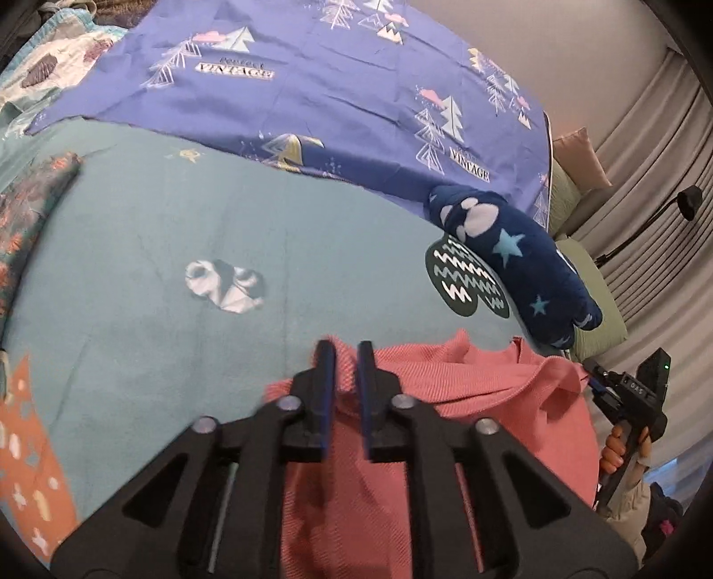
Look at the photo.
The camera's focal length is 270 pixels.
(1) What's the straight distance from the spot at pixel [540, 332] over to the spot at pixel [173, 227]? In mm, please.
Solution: 393 millimetres.
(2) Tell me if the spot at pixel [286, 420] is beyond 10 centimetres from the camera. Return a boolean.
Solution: False
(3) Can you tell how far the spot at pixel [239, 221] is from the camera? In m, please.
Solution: 0.179 metres.
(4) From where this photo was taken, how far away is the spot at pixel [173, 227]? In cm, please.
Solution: 15.3 centimetres.
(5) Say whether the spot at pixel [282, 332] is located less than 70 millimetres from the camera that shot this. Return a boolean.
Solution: False
